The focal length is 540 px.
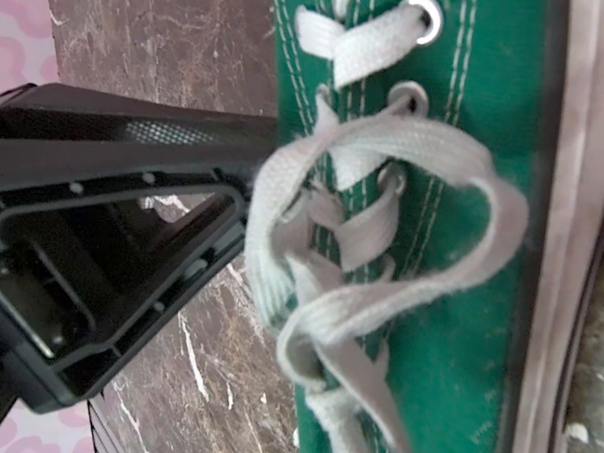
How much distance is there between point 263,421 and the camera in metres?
0.294

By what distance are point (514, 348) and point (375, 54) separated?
0.204 feet

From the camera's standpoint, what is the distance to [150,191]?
137mm

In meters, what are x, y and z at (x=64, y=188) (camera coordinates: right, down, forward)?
(-0.053, -0.009, 0.137)

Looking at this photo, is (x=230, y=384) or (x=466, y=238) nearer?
(x=466, y=238)

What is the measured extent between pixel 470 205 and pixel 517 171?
1.1 cm

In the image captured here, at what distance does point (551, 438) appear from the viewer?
0.406 ft

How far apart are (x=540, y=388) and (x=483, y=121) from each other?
5.6 centimetres

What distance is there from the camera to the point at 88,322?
0.157 m

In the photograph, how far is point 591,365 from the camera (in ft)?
0.397

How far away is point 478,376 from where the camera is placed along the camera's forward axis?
0.114m

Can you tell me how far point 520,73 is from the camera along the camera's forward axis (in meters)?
0.092

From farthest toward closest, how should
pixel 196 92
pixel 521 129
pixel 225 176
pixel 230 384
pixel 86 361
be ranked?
pixel 230 384 > pixel 196 92 > pixel 86 361 > pixel 225 176 > pixel 521 129

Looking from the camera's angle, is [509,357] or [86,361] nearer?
[509,357]

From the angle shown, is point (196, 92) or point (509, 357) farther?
point (196, 92)

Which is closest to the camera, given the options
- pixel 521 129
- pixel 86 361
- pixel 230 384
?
pixel 521 129

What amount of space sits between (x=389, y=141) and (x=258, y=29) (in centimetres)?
13.8

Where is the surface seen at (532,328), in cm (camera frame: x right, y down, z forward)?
(4.7, 2.0, 10.6)

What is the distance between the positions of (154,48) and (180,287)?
214mm

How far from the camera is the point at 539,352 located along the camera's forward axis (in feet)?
0.358

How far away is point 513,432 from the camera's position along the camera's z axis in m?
0.114

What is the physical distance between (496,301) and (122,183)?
0.089m

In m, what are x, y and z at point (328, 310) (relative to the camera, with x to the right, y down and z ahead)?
(0.006, 0.014, 0.100)
